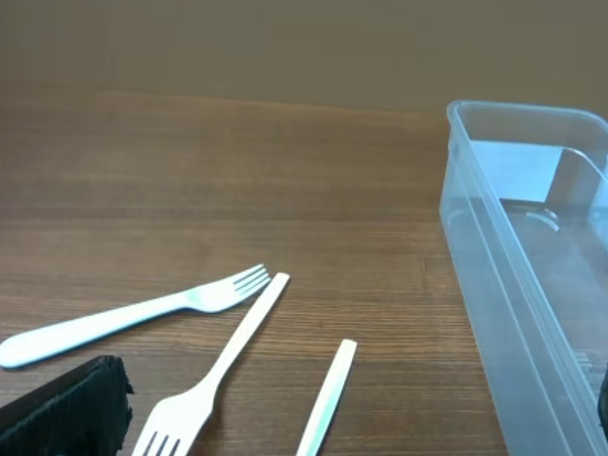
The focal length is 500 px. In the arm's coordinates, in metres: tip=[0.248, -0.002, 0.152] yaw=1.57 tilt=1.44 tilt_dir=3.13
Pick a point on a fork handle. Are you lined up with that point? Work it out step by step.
Fork handle: at (38, 343)
Spot straight below the gripper: below the picture
Offset right in the picture ≈ -0.173 m
Offset up in the picture ≈ 0.129 m
Picture right, in the arm's axes = (cos(yaw), sin(yaw)) = (cos(1.57), sin(1.57)) = (0.001, 1.000)
Picture up, in the arm's axes = (-sin(yaw), cos(yaw)) = (-1.000, 0.001)
Move = offset right * picture right + offset up * picture up = -0.173 * (0.001, 1.000) + 0.129 * (-1.000, 0.001) = (-0.129, -0.173) m
New position = tip + move = (0.248, -0.002) + (-0.129, -0.173) = (0.119, -0.175) m
Distance to move = sqrt((-0.129)^2 + (-0.173)^2) = 0.216 m
Lined up (within 0.02 m)? 0.216 >= 0.02, so no
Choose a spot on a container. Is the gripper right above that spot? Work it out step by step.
Container: at (601, 267)
Spot straight below the gripper: below the picture
Offset right in the picture ≈ 0.208 m
Offset up in the picture ≈ 0.244 m
Picture right, in the arm's axes = (cos(yaw), sin(yaw)) = (cos(1.57), sin(1.57)) = (0.001, 1.000)
Picture up, in the arm's axes = (-sin(yaw), cos(yaw)) = (-1.000, 0.001)
Move = offset right * picture right + offset up * picture up = 0.208 * (0.001, 1.000) + 0.244 * (-1.000, 0.001) = (-0.244, 0.208) m
New position = tip + move = (0.248, -0.002) + (-0.244, 0.208) = (0.004, 0.206) m
Distance to move = sqrt((-0.244)^2 + 0.208^2) = 0.321 m
Lined up (within 0.02 m)? 0.321 >= 0.02, so no
